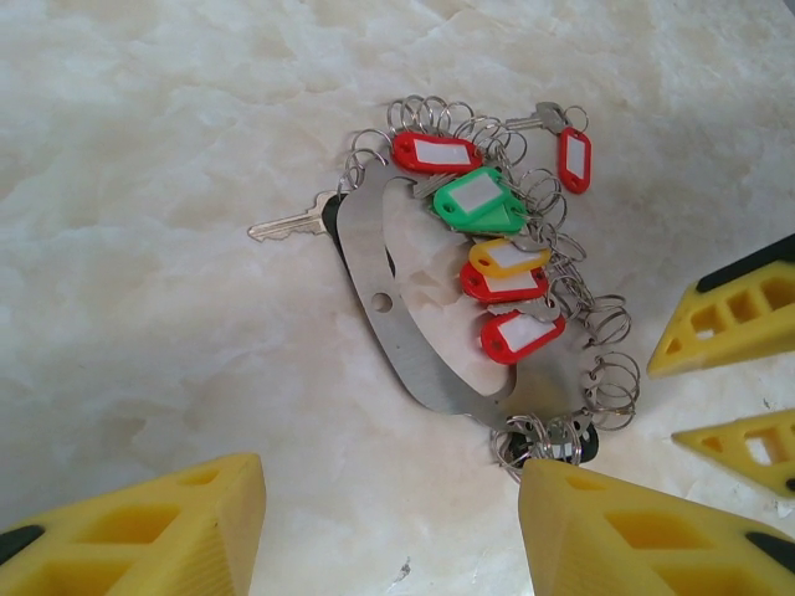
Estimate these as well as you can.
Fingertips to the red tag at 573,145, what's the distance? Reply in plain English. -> It measures 27.1 cm.
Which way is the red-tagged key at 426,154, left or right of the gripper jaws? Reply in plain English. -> Right.
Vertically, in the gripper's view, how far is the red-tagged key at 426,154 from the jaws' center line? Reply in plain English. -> Offset is 3.0 cm up.
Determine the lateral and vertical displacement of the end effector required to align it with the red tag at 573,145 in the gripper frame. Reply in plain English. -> Go 11.1 cm right and 2.7 cm up.
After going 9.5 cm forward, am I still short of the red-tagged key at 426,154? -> Yes.
